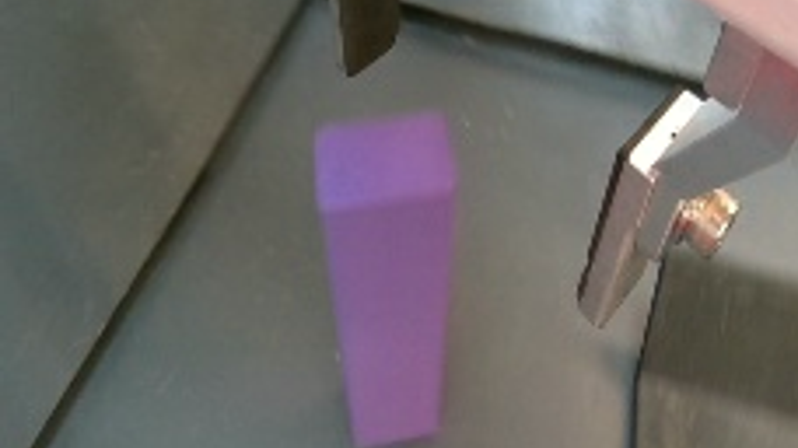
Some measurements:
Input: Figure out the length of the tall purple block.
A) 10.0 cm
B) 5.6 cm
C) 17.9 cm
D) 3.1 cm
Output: A) 10.0 cm
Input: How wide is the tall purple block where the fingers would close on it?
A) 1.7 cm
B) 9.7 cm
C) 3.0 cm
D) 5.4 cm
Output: C) 3.0 cm
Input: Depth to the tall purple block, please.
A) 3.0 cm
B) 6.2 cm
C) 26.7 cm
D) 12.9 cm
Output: D) 12.9 cm
